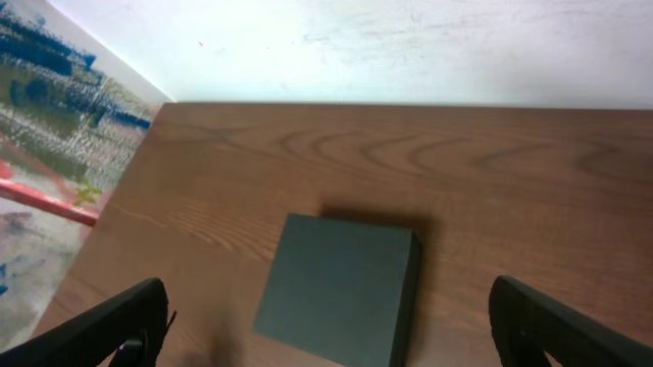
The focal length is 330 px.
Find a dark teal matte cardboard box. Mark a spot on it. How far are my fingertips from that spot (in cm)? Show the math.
Where the fingertips would meet: pixel (322, 303), depth: about 9.5 cm
Dark teal matte cardboard box: pixel (339, 296), depth: about 44.1 cm
Ahead = object depth - fingertip depth = 44.1 - 9.5 = 34.6 cm
Right of the fingertips: about 2.1 cm
Down from the fingertips: about 11.7 cm
Distance = sqrt(ahead^2 + right^2 + down^2) = sqrt(34.6^2 + 2.1^2 + 11.7^2) = 36.6 cm
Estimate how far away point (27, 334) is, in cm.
83.8
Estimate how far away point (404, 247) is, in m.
0.431
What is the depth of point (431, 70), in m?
0.569
